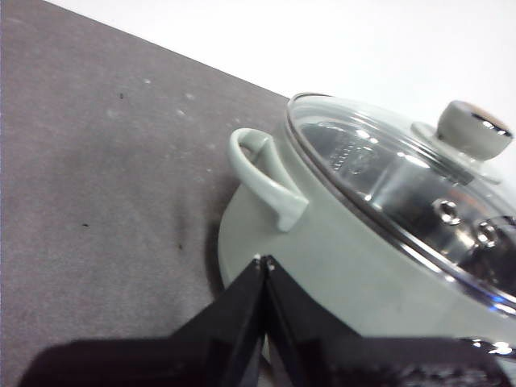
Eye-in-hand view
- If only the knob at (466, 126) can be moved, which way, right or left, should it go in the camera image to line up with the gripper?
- left
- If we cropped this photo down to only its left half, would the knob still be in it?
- no
